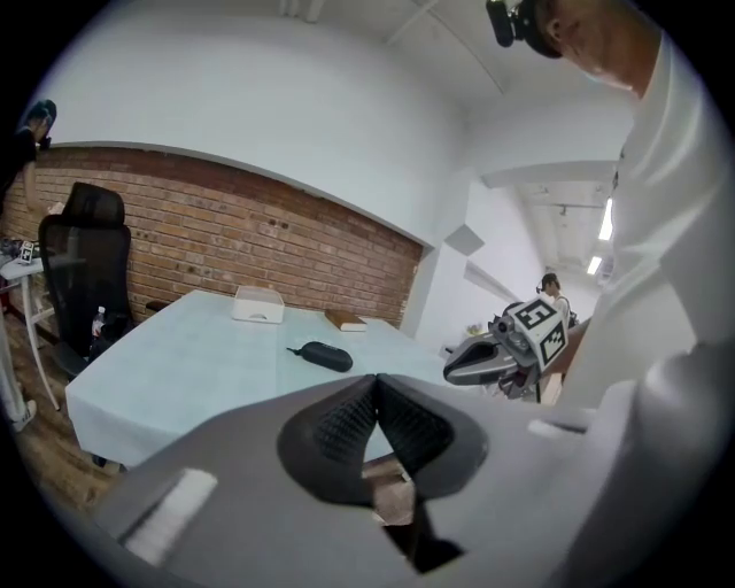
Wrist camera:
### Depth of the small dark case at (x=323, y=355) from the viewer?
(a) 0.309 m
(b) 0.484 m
b

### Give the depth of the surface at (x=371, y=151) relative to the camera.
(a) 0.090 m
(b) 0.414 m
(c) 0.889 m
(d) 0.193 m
c

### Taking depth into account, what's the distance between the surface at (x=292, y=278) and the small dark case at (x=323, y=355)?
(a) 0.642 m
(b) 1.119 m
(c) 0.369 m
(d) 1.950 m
a

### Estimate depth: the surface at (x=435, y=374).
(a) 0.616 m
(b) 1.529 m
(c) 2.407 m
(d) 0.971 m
a

